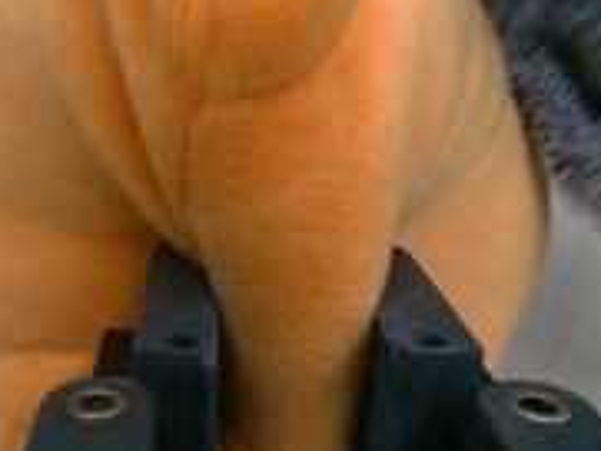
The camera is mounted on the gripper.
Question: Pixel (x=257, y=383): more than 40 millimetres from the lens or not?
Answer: yes

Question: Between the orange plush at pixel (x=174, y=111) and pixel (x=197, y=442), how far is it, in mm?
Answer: around 35 millimetres

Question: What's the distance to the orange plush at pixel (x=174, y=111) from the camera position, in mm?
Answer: around 76 millimetres

